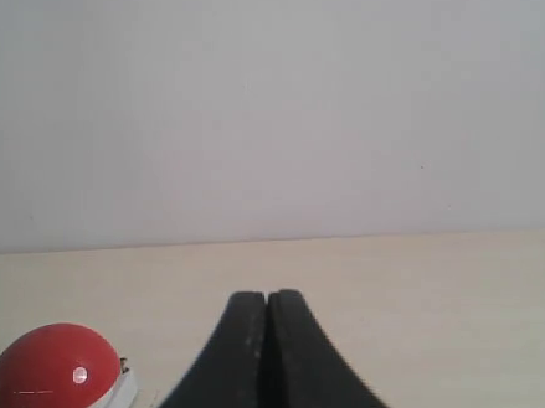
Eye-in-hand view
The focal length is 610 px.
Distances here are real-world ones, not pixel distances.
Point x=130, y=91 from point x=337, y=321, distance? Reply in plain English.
Measured point to point, point x=130, y=91 and point x=337, y=321 are 32.6 centimetres apart.
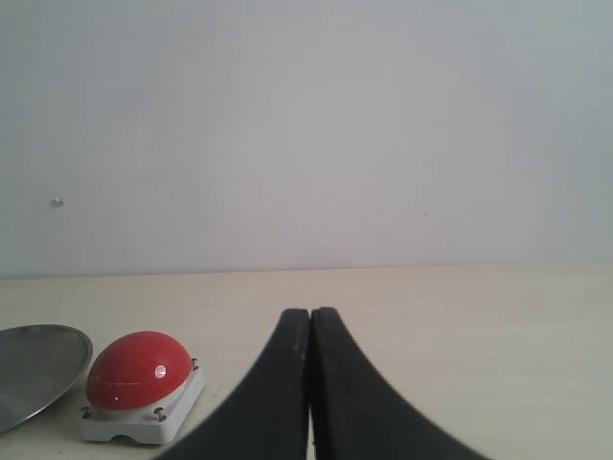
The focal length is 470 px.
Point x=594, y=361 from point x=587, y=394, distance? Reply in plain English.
Measured point to point, point x=594, y=361 and point x=587, y=394 are 5.4 centimetres apart.
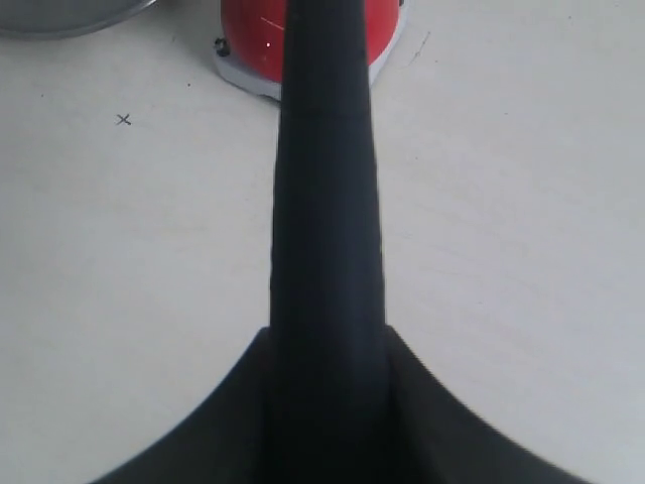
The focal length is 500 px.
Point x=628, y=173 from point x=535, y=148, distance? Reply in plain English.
Measured point to point, point x=628, y=173 and point x=535, y=148 are 5.1 centimetres apart.
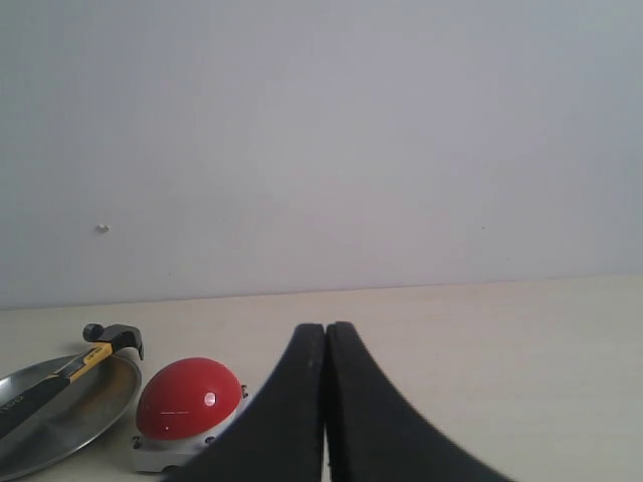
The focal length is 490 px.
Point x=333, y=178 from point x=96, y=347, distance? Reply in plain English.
Measured point to point, point x=333, y=178 and point x=96, y=347 are 35.3 centimetres apart.
